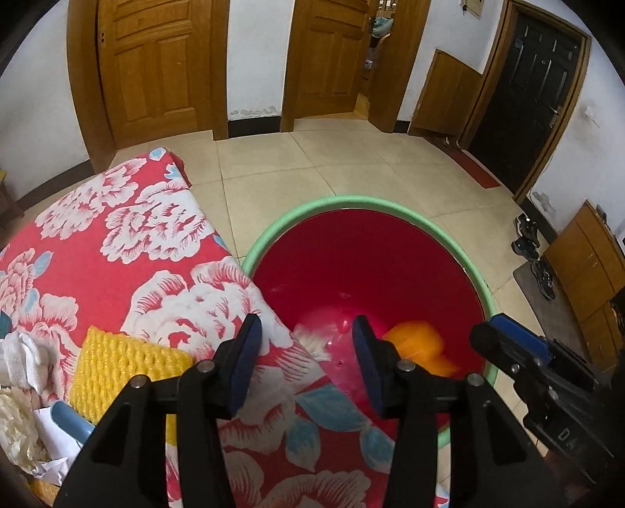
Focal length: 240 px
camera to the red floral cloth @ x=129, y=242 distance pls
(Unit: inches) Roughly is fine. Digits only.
6
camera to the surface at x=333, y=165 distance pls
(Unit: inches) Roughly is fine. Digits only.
50
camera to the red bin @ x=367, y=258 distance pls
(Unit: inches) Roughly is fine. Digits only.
12
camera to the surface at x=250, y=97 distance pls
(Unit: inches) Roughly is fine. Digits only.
47
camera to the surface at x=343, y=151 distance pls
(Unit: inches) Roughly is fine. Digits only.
55
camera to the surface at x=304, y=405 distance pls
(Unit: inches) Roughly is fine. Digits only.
4
